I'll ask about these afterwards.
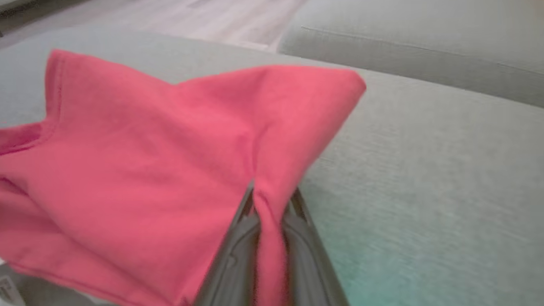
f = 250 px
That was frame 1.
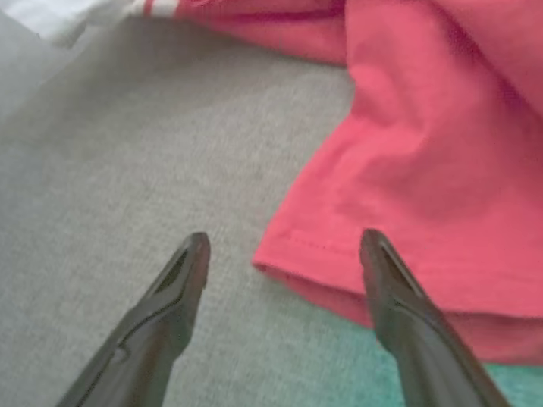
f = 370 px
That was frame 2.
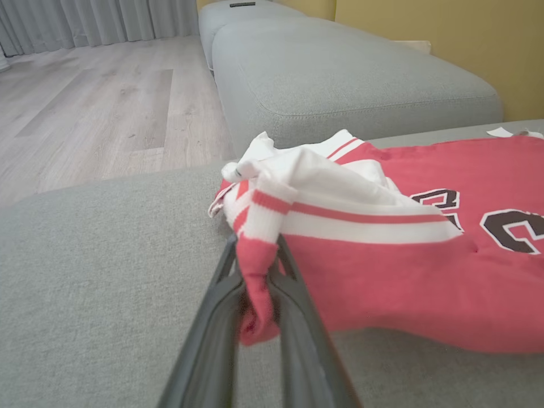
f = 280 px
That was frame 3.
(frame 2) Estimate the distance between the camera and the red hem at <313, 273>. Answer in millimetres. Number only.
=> 120
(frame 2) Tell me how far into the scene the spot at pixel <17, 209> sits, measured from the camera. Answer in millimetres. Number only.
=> 174
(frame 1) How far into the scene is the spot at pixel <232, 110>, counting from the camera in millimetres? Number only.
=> 138
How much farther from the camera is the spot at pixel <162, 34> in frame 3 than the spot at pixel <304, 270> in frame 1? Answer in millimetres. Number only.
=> 2986
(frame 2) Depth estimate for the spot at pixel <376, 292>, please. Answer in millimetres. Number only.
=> 86
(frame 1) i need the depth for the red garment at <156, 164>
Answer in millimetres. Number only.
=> 129
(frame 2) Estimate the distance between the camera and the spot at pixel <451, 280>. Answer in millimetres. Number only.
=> 110
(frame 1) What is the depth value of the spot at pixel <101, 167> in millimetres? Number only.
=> 131
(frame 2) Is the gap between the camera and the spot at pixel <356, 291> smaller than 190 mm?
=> yes
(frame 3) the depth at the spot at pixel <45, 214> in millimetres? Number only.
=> 262
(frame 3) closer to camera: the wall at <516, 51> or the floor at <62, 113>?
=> wall
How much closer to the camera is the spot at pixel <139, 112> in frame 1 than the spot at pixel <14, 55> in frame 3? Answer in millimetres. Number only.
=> 2607
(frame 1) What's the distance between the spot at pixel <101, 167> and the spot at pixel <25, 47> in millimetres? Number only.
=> 385
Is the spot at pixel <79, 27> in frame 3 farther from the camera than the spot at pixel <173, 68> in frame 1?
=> yes
